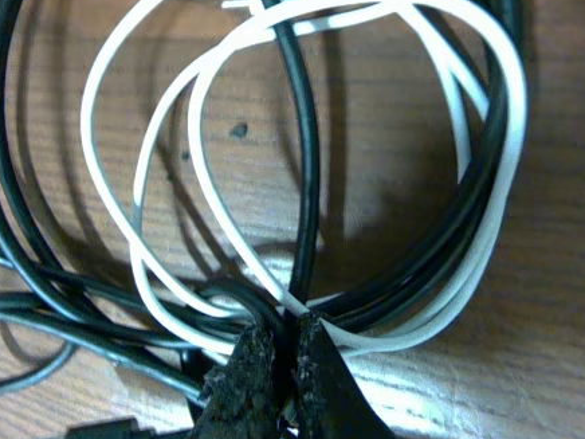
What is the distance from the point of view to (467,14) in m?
0.088

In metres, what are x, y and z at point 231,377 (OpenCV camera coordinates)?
(-0.010, 0.027, 0.074)

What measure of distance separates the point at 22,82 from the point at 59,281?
0.210 ft

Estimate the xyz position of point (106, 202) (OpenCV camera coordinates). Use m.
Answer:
(-0.052, -0.005, 0.119)

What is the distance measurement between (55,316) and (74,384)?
0.025 metres

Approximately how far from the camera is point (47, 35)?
0.419 ft

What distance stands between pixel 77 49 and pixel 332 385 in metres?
0.119

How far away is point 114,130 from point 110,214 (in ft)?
0.082

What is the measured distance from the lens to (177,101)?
0.386 ft

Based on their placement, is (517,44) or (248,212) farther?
(248,212)

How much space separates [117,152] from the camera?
0.125 m

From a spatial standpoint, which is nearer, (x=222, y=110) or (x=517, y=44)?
(x=517, y=44)

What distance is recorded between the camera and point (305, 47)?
0.106 meters

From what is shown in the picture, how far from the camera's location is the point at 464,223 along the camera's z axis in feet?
0.316

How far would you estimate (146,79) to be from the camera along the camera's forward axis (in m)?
0.119

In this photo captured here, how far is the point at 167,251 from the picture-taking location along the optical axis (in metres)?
0.123

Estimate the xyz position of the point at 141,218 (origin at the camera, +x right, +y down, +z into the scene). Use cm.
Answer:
(-4.3, 0.0, 12.2)

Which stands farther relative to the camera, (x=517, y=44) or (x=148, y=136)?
(x=148, y=136)

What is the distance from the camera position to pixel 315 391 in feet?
0.212

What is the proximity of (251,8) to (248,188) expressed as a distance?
1.80 inches

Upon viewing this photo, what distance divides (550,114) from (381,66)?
37mm
